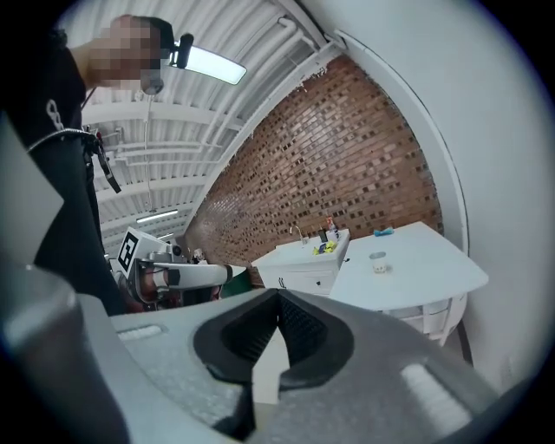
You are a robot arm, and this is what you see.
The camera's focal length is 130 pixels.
Find how much deeper the spot at pixel (x=320, y=251) is than the spot at pixel (x=205, y=268) in this image. I need it in centimetres. Spell it out. Eighty-six centimetres.
Find how much deeper the spot at pixel (x=267, y=153) is than the spot at pixel (x=320, y=146) in this image. I need it in centimetres. Spell it out. Forty-two centimetres.
Find how much deeper the spot at pixel (x=200, y=205) is than the spot at pixel (x=335, y=167) in this image. I need it in centimetres. Spell it out. Two hundred twenty-eight centimetres.
What's the depth to the spot at pixel (x=270, y=114), in centimetres? Spell it out. One hundred forty-one centimetres.
